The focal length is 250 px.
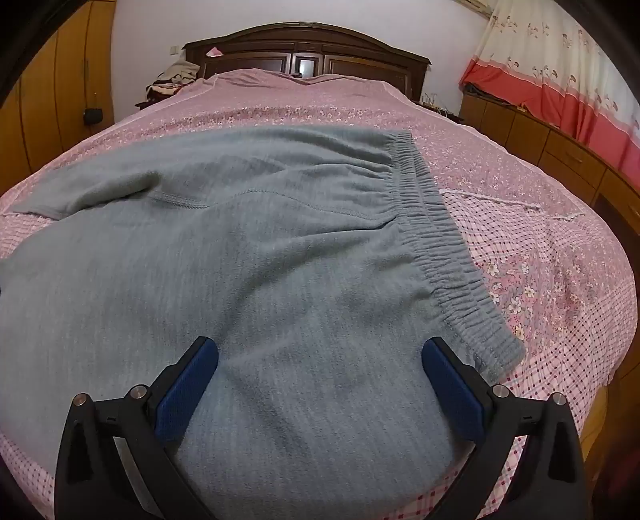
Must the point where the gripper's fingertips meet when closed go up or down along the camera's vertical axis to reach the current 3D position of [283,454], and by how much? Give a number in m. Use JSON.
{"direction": "down", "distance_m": 0.026}

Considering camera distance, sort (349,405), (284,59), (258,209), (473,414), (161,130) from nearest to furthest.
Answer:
(473,414) → (349,405) → (258,209) → (161,130) → (284,59)

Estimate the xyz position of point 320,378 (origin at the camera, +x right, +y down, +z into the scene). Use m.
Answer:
(0.000, 0.041, 0.084)

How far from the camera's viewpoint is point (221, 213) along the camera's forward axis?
5.18 inches

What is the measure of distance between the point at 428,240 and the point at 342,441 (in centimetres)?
12.3

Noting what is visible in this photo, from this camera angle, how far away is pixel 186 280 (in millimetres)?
107

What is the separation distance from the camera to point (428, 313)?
11.0cm

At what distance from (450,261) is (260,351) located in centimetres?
11.3

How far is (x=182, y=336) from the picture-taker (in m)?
0.091

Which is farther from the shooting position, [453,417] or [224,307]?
[224,307]

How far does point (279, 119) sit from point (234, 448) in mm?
398

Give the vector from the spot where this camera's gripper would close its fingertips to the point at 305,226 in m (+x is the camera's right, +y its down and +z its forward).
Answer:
(-0.009, -0.059, 0.011)

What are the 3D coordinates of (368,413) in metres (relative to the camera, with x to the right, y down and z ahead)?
(0.017, 0.052, 0.075)

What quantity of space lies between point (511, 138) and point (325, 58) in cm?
168.2

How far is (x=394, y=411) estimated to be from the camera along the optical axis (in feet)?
0.256

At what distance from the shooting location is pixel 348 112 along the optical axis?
38.8 centimetres

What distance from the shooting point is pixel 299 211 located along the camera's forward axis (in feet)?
0.488

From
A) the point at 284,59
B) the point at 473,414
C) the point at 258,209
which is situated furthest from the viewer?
the point at 284,59

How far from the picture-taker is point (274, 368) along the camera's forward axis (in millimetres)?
85

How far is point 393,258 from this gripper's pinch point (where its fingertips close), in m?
0.056

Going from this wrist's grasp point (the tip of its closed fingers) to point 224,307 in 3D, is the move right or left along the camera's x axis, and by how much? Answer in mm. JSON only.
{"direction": "left", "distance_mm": 44}

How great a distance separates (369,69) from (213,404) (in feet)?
7.695

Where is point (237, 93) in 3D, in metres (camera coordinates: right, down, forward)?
(-0.391, -0.807, 0.908)

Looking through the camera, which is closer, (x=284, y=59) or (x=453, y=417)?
(x=453, y=417)

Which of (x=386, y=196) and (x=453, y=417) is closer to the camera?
(x=453, y=417)

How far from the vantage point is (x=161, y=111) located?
642 mm

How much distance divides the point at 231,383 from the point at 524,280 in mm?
198
